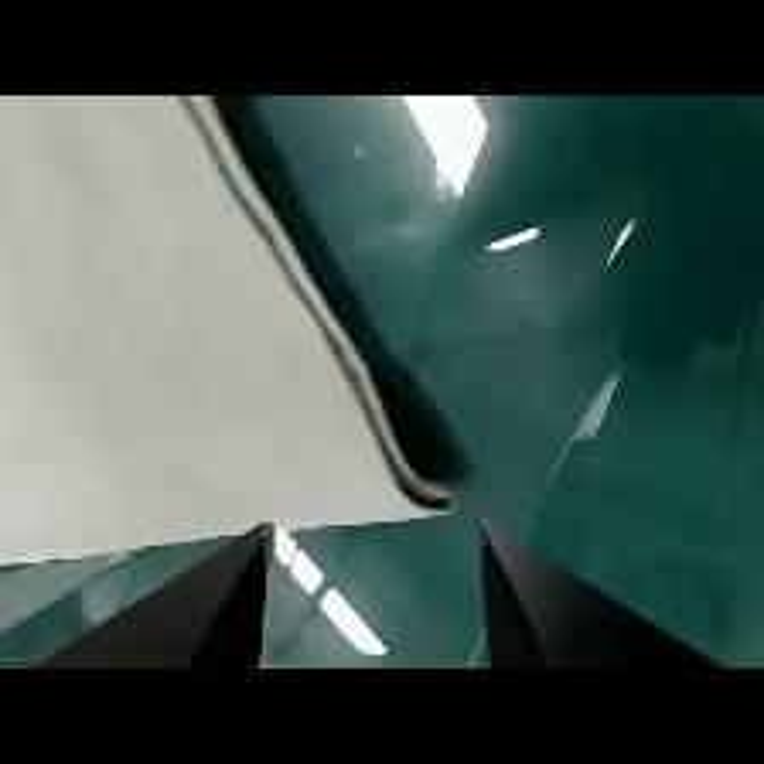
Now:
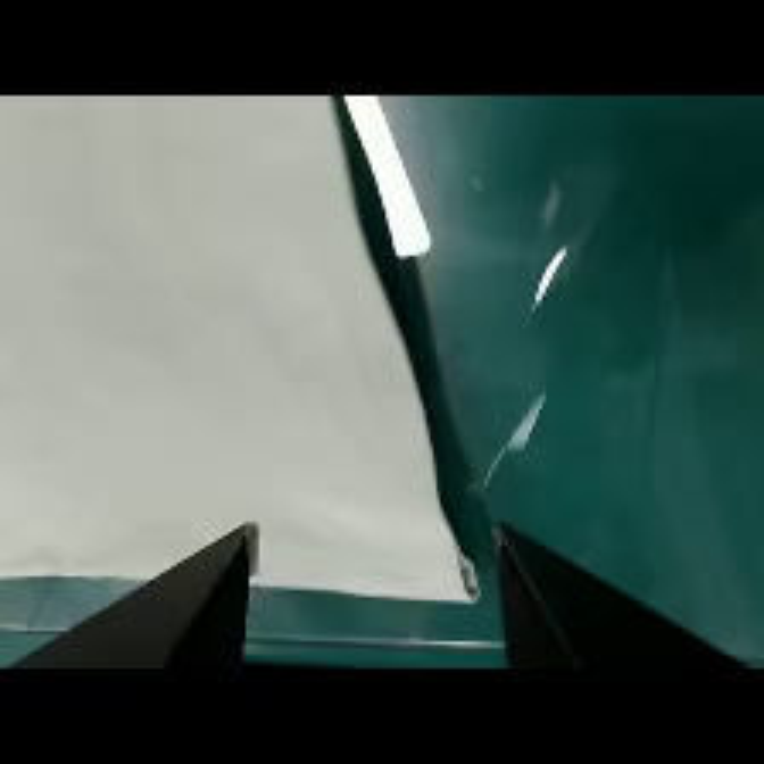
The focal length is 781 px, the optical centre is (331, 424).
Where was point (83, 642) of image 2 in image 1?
on the gripper
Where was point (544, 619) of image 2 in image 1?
on the gripper
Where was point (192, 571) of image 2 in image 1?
on the gripper
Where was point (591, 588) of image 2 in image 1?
on the gripper
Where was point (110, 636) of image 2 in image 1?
on the gripper
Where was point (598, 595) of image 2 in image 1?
on the gripper
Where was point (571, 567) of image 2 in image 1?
on the gripper
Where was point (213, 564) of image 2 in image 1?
on the gripper
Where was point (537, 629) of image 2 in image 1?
on the gripper
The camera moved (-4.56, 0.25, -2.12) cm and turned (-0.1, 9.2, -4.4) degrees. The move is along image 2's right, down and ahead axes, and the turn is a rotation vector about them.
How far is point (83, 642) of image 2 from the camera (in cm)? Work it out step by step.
Match in image 1: it moves with the camera, so can't triangulate
Estimated depth ≈ 11.0 cm
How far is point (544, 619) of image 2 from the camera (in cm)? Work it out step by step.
Match in image 1: it moves with the camera, so can't triangulate
Estimated depth ≈ 13.7 cm
